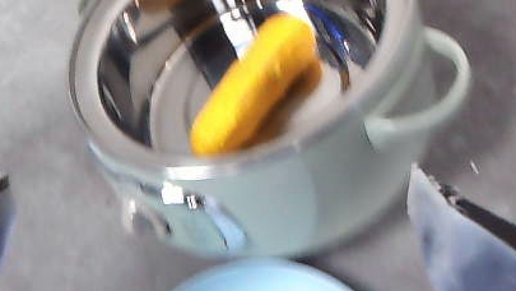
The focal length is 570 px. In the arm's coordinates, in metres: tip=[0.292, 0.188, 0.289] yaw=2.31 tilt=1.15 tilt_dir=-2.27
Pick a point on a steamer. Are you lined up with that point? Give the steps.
Steamer: at (270, 96)
Where the gripper would land if it went straight down: below the picture
Gap right in the picture ≈ -0.016 m
Gap up in the picture ≈ 0.198 m
Picture right, in the arm's axes = (cos(yaw), sin(yaw)) = (cos(2.31), sin(2.31)) = (-0.674, 0.739)
Picture up, in the arm's axes = (-sin(yaw), cos(yaw)) = (-0.739, -0.674)
Move = gap right * picture right + gap up * picture up = -0.016 * (-0.674, 0.739) + 0.198 * (-0.739, -0.674) = (-0.136, -0.145) m
New position = tip + move = (0.292, 0.188) + (-0.136, -0.145) = (0.156, 0.043) m
Length of the move = sqrt((-0.136)^2 + (-0.145)^2) = 0.199 m
Lined up (within 0.02 m)? 0.199 >= 0.02, so no
